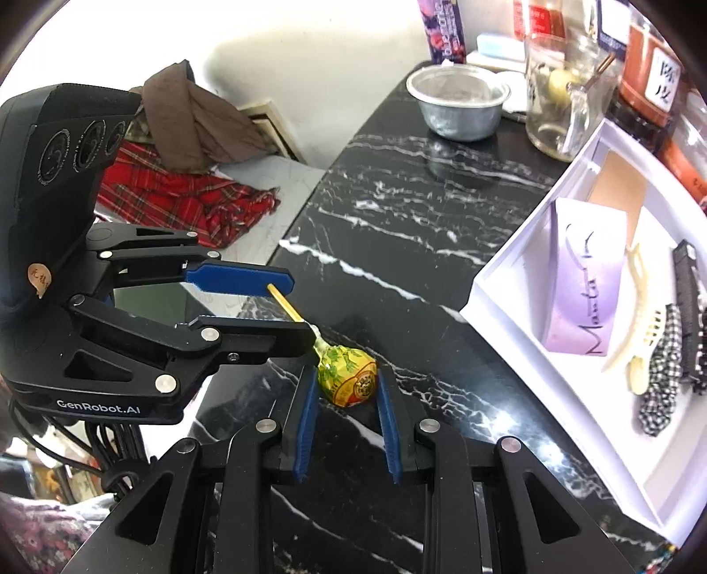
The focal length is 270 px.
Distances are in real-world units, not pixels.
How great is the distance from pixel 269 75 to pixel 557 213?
700 millimetres

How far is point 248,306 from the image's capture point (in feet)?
0.749

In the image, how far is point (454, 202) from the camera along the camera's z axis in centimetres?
19.7

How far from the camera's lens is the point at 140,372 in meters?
0.061

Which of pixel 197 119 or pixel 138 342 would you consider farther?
pixel 197 119

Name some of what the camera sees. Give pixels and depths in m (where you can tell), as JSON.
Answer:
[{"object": "white cardboard box", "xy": [499, 292]}, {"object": "black white-veined marble tabletop", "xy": [420, 230], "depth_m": 0.198}, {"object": "yellow-green foil-wrapped lollipop", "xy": [348, 375], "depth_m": 0.106}]

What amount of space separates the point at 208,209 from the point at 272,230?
0.678 feet

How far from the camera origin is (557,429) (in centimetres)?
12.0

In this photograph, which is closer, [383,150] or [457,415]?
[457,415]

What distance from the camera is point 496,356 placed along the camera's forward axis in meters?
0.152

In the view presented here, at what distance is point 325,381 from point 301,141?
800mm

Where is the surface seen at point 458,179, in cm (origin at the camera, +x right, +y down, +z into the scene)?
(9.4, -10.4, 20.2)

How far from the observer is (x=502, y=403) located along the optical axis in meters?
0.141

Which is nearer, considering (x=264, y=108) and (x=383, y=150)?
(x=383, y=150)

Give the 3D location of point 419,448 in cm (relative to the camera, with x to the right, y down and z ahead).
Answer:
(2.1, 4.3, 6.9)

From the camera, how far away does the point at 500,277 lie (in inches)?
6.30

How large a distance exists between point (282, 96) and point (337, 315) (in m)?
0.663

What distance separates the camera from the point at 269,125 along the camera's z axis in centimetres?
65.3
